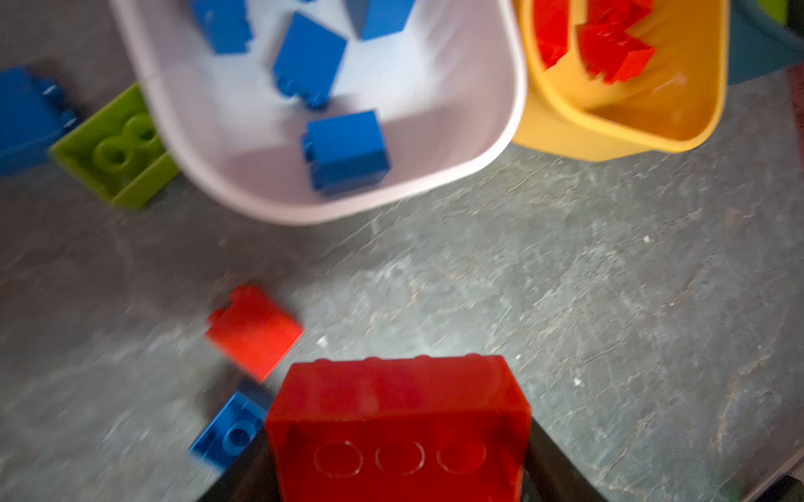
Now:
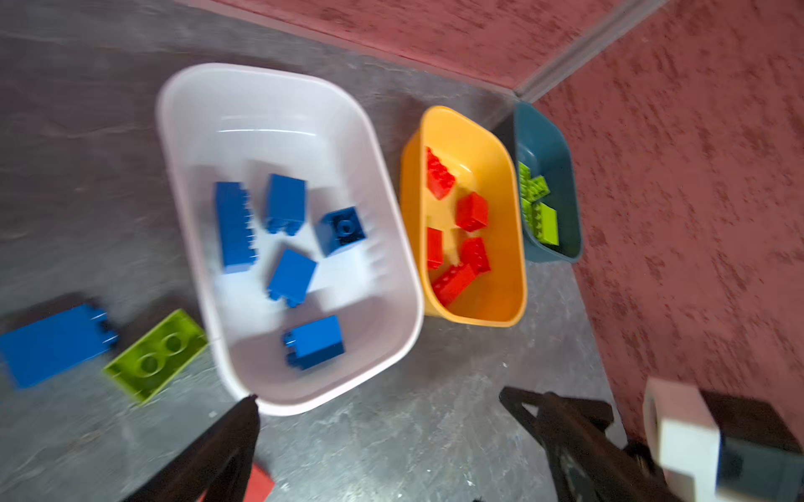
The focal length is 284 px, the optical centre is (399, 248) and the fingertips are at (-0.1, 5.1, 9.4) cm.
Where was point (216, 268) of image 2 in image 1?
[198, 43]
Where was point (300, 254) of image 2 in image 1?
[319, 26]
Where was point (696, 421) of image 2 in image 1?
out of view
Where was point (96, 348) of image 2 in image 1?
[44, 129]
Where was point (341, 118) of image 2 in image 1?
out of view
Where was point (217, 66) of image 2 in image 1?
out of view
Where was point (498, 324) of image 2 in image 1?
[664, 144]
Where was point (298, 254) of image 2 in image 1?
[316, 25]
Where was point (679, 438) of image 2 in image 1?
out of view
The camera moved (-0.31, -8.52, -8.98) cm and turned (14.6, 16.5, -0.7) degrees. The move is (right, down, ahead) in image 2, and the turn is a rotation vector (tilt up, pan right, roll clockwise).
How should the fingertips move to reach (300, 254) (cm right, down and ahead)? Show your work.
In image 1: (319, 26)
Lens distortion: small
With the camera's turn undone = (319, 26) rotated by (-14.6, -16.5, 0.7) degrees = (243, 106)
Disparity in y = 106 - 254 = -148 px
Pixels from centre = 106 - 248 = -142 px
Depth = (focal length * move down - pixels from centre * move ahead) / disparity = (284 * (-8.52) - (-142) * (-8.98)) / (-148) = (-2419.68 - 1275.16) / (-148) = -3694.84 / (-148) = 25.0 cm
Right of the camera = (x - centre x) * depth / focal length = (300 - 399) * 25.0 / 284 = -8.7 cm
Down from the camera = (y - centre y) * depth / focal length = (254 - 248) * 25.0 / 284 = 0.5 cm
Offset = (right, down, depth) - fingertips = (-8.7, 0.5, 25.0) - (-0.1, 5.1, 9.4) = (-8.6, -4.6, 15.6) cm
Between the fingers? no
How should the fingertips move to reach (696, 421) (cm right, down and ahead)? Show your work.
In image 1: out of view, so can't triangulate
Depth by eye ~ 13.1 cm
Right of the camera ~ 13.8 cm
Down from the camera ~ 7.5 cm
Offset = (right, down, depth) - fingertips = (13.8, 7.5, 13.1) - (-0.1, 5.1, 9.4) = (13.9, 2.4, 3.7) cm
Between the fingers? no
